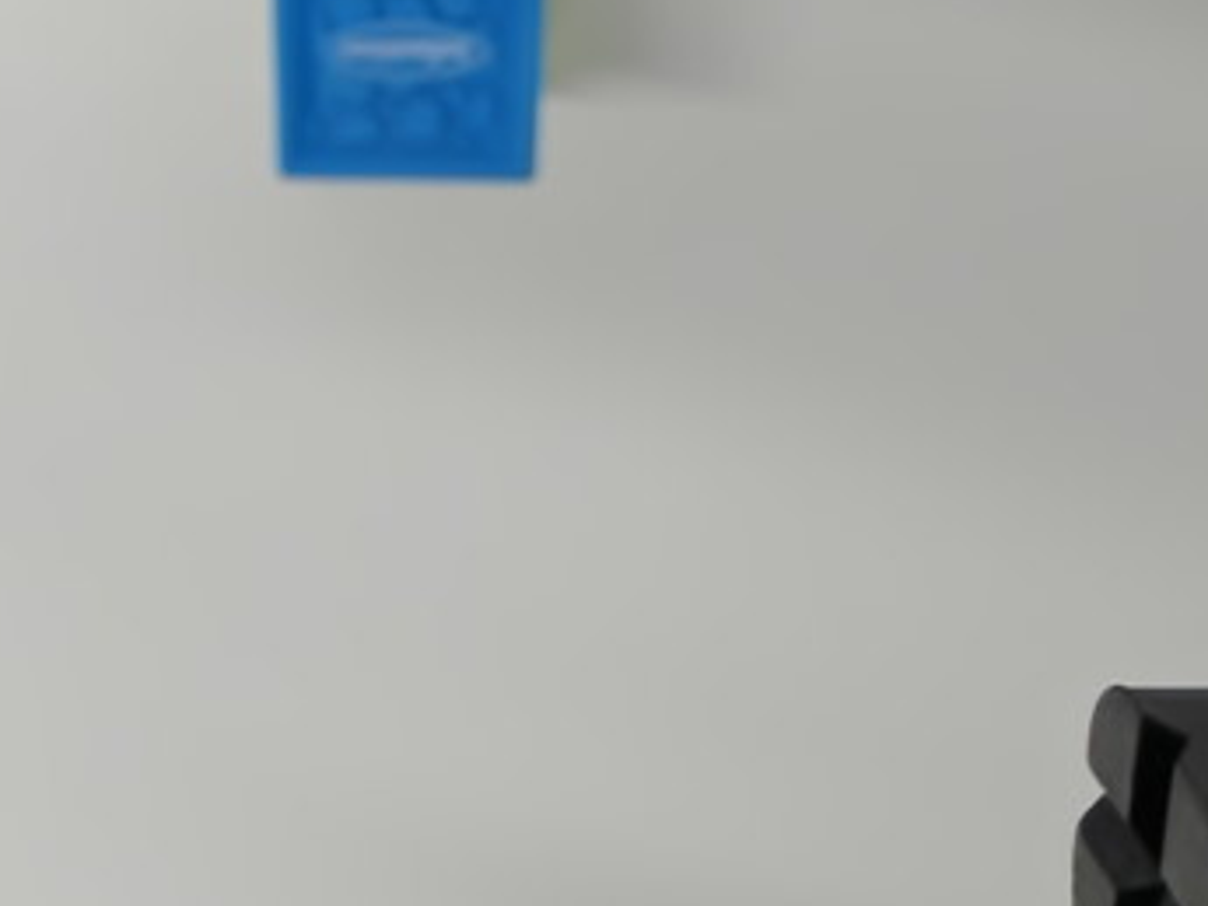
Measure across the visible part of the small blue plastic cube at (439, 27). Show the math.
Actual size ≈ 5.2 cm
Endpoints: (278, 27), (540, 27)
Size in the image = 540 - 278 = 262 px
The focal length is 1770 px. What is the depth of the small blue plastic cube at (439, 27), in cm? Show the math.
Depth = focal length * actual size / size in the image = 1770 * 5.2 / 262 = 35.1 cm
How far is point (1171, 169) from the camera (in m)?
0.47
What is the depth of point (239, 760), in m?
0.52
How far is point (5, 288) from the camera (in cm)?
47.9
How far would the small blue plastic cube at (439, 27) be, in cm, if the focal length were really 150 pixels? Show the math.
Depth = focal length * actual size / size in the image = 150 * 5.2 / 262 = 3.0 cm
